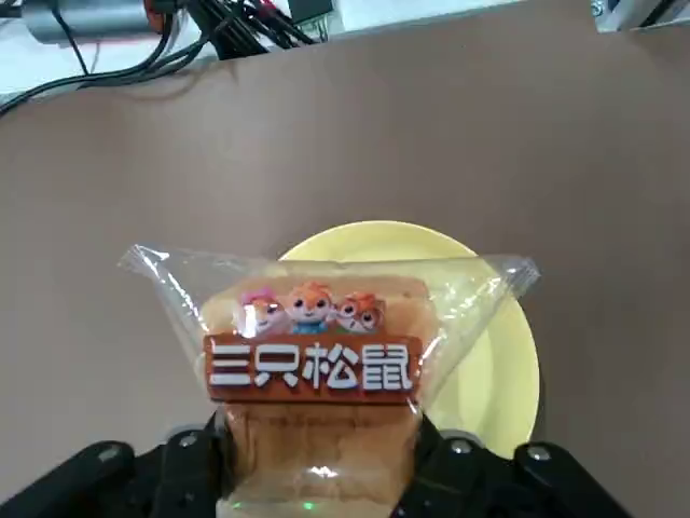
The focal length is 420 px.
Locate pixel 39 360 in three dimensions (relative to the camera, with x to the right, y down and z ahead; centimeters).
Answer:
(-21.5, 6.7, 29.0)

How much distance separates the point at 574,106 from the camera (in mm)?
288

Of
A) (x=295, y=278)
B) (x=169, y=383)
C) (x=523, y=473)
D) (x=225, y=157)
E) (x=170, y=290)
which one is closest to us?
(x=523, y=473)

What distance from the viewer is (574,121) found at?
0.940 feet

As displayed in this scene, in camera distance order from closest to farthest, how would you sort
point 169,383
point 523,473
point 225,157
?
point 523,473
point 169,383
point 225,157

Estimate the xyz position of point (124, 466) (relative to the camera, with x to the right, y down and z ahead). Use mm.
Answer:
(-53, 48, 99)

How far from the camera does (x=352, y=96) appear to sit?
30.4cm

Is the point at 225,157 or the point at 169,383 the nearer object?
the point at 169,383

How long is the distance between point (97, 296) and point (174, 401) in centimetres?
9.4

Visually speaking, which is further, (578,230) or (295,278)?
(578,230)

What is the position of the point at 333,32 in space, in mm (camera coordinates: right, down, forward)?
(-10, -180, 324)

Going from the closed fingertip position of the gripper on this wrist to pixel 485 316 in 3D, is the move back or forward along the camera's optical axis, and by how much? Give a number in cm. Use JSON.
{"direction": "forward", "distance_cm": 9.8}

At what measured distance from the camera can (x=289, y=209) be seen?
29.3 centimetres

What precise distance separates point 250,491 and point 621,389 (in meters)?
0.243

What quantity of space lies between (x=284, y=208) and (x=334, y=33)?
14.8 cm

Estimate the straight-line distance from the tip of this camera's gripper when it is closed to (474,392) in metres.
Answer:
0.137

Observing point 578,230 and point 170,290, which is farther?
point 578,230

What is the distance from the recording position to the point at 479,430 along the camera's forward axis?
0.254 metres

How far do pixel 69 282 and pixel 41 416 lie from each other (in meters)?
0.092

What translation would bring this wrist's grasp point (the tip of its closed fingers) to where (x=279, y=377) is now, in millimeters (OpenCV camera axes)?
(-9, -22, -48)

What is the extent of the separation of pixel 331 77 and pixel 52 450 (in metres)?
0.324

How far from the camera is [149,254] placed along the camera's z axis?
0.285 meters

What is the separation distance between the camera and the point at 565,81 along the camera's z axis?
11.49 inches

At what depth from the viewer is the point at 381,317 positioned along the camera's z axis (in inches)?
4.44

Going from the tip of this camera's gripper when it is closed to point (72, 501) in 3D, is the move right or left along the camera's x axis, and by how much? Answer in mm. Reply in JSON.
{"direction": "left", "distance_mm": 48}

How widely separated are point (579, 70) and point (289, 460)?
1.041 feet

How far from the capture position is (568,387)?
25.8 cm
